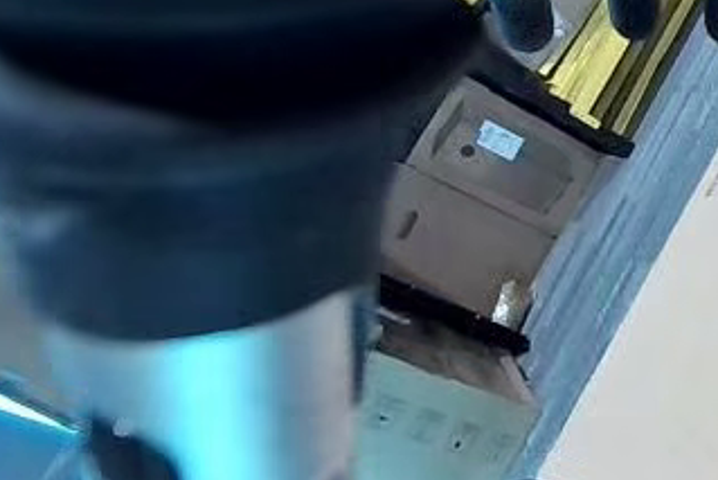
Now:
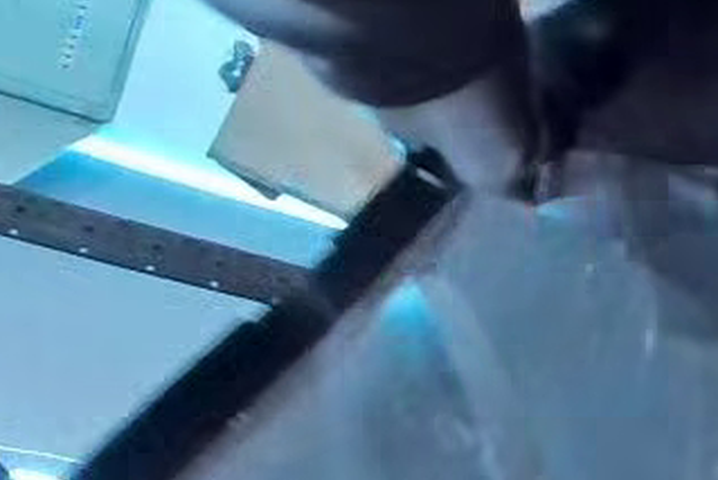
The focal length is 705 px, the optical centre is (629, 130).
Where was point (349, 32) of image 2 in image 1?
on the gripper
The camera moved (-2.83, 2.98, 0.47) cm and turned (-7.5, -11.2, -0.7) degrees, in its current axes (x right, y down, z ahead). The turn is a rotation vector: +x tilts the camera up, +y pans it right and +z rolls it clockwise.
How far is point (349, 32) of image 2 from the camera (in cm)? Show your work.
In image 1: it moves with the camera, so can't triangulate
Depth by eye: about 6.3 cm
